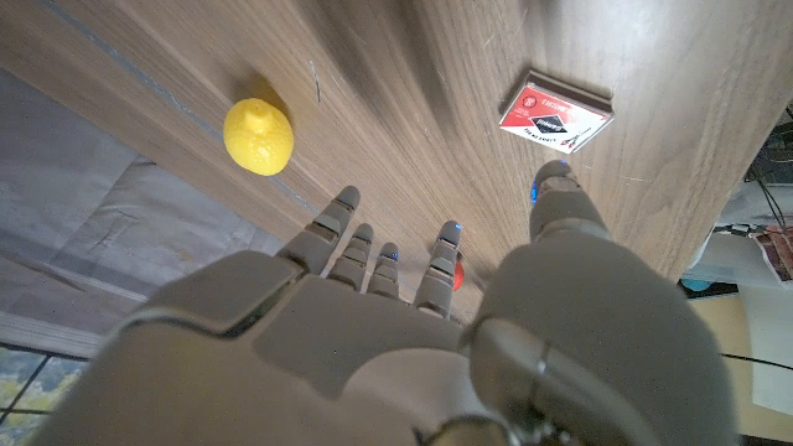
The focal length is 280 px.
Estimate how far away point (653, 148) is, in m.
0.19
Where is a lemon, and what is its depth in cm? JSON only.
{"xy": [257, 129], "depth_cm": 23.4}
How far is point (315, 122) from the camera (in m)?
0.27
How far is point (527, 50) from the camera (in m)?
0.16
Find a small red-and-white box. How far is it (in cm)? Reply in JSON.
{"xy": [558, 115], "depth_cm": 17.3}
